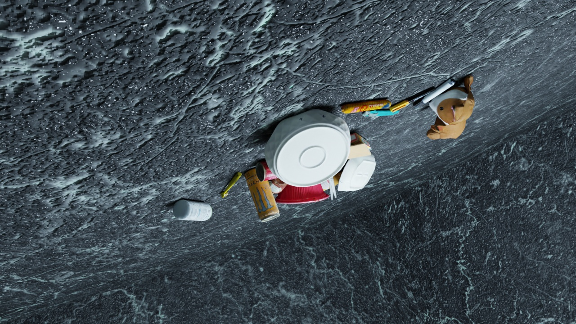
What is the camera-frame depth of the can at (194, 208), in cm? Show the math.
Edge pixels: (172, 208), (212, 212)
Physical size across the view ≈ 11.9 cm
Size in pixels = √((212 - 172)² + (212 - 208)²) = 40 px
Focal length ≈ 410 px
Depth = focal length × physical size / size in pixels = 410 × 11.9 / 40 = 122.0 cm
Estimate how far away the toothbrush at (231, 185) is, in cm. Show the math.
Edge pixels: (240, 172), (221, 197)
Physical size across the view ≈ 9.3 cm
Size in pixels = √((240 - 221)² + (197 - 172)²) = 31 px
Depth = focal length × physical size / size in pixels = 410 × 9.3 / 31 = 123.0 cm
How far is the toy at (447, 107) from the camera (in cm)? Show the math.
Edge pixels: (471, 74), (429, 138)
Physical size across the view ≈ 20.9 cm
Size in pixels = √((471 - 429)² + (138 - 74)²) = 77 px
Depth = focal length × physical size / size in pixels = 410 × 20.9 / 77 = 111.3 cm
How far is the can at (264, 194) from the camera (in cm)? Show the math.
Edge pixels: (252, 168), (271, 220)
Physical size across the view ≈ 15.4 cm
Size in pixels = √((271 - 252)² + (220 - 168)²) = 55 px
Depth = focal length × physical size / size in pixels = 410 × 15.4 / 55 = 114.8 cm
